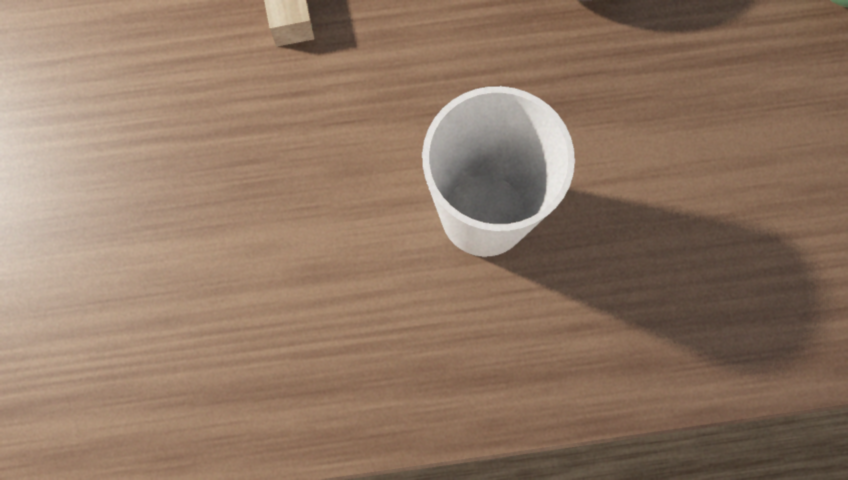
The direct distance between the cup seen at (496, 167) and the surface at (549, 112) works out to 8.7cm.
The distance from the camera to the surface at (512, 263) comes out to 53.2cm.
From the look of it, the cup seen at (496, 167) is 52.8cm from the camera.
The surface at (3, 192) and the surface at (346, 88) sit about 20.9cm from each other.
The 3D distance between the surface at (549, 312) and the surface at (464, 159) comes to 9.9cm.
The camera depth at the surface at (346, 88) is 55.8cm.
